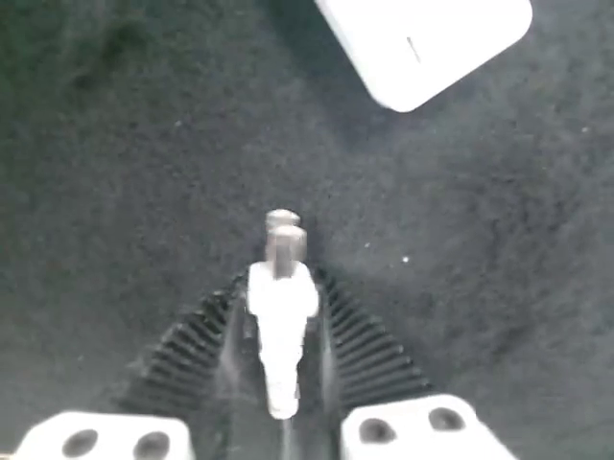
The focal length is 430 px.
extra camera distance pixel (384, 259) compared to the white block @ (422, 43) (centimeters): 4
range to the plug @ (280, 310) (centimeters): 11
measured depth of pixel (562, 170) (centimeters): 11
